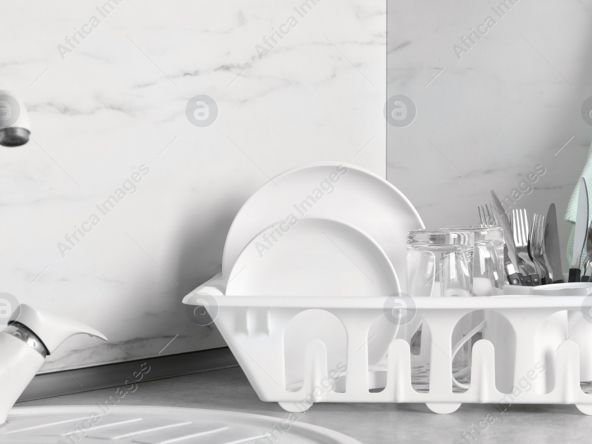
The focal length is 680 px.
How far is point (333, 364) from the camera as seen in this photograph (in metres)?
0.85

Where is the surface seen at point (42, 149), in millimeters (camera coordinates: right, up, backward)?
(-314, 90, -839)

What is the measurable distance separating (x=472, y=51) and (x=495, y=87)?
0.08m

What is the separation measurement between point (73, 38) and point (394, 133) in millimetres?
640

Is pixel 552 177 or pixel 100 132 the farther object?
pixel 552 177

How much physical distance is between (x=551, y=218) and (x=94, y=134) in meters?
0.61

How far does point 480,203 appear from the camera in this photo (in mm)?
1166

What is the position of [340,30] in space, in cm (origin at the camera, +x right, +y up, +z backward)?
(8, 34, -121)

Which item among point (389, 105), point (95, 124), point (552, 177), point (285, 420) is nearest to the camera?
point (285, 420)

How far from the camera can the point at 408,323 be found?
2.58ft

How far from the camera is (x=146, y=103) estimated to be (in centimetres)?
94

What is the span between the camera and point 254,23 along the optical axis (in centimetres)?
107

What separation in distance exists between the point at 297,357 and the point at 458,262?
24 centimetres

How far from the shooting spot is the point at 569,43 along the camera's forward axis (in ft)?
3.51

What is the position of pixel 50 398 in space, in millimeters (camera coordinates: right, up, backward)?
(-303, -218, -841)

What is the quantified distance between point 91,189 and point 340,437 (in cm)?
47

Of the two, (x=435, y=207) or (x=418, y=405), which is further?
(x=435, y=207)

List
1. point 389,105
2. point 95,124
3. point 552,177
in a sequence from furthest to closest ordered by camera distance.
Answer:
point 389,105 > point 552,177 > point 95,124

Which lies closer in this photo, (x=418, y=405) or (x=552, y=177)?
(x=418, y=405)

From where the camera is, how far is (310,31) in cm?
115

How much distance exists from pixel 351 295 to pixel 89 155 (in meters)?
0.39

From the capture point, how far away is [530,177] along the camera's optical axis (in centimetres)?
111

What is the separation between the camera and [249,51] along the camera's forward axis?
1.07 m
